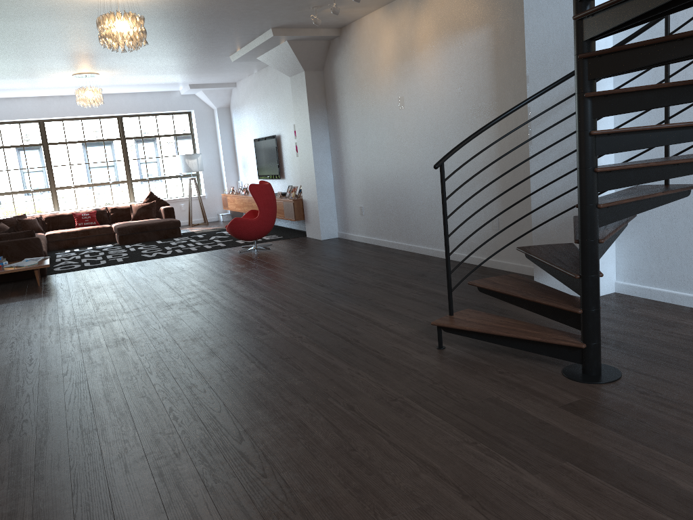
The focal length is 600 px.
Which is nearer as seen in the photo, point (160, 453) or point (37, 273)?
point (160, 453)

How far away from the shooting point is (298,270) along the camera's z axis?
704 cm

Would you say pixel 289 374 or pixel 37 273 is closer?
pixel 289 374

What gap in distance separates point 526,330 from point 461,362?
1.41 feet

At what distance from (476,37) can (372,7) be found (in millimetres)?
1892

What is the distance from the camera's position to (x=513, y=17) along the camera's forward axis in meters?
5.38

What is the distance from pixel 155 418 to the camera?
10.6 ft

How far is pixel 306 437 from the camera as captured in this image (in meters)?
2.85

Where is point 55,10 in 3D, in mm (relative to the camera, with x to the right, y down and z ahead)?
(-2955, -2535, 6101)

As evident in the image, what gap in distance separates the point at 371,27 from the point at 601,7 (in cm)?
525

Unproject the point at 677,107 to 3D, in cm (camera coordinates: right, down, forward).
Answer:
(228, -105, 414)

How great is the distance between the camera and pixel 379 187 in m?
8.04

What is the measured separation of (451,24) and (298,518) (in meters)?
5.35

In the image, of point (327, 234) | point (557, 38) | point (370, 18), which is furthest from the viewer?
point (327, 234)

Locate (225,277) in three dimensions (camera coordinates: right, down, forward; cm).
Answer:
(-141, 21, 700)

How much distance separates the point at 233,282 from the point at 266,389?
11.0 feet

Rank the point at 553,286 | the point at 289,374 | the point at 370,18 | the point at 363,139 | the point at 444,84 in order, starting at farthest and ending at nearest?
1. the point at 363,139
2. the point at 370,18
3. the point at 444,84
4. the point at 553,286
5. the point at 289,374

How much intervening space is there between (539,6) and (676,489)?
3.80 m

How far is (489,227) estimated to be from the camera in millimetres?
6139

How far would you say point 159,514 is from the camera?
7.64ft

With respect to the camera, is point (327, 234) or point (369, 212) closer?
point (369, 212)

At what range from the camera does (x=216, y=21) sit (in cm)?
721

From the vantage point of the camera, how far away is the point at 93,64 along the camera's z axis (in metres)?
9.28
